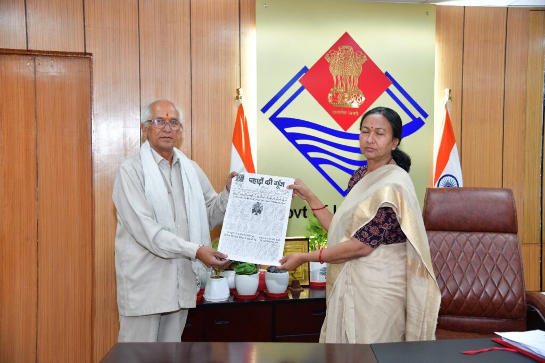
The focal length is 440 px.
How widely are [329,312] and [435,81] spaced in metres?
2.22

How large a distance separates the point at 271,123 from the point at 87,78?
1.34 metres

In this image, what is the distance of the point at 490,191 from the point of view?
262 cm

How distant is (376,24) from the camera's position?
132 inches

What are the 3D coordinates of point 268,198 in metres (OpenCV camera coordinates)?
(-0.02, 0.09, 2.30)

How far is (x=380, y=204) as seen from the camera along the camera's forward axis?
1.91 meters

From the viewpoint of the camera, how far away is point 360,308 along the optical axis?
6.48ft

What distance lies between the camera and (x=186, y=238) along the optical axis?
2.44 m

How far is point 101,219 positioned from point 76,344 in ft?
3.07

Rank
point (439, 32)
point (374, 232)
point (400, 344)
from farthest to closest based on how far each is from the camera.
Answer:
1. point (439, 32)
2. point (374, 232)
3. point (400, 344)

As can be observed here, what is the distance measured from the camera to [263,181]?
2350 mm

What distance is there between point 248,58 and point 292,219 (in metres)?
1.24

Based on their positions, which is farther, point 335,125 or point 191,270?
point 335,125

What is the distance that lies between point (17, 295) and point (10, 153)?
1.00m

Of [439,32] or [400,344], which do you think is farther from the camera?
[439,32]

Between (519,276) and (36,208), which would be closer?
(519,276)

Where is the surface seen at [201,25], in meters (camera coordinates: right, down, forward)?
(-0.51, -1.12, 3.15)

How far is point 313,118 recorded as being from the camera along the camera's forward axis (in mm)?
3312

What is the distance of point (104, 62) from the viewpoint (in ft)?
9.91

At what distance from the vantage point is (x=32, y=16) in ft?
9.64

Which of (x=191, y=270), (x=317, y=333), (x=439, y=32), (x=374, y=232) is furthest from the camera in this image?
(x=439, y=32)

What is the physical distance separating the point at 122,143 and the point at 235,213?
1.25m

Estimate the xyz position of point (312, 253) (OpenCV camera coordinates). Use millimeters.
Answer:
(190, 338, 2078)
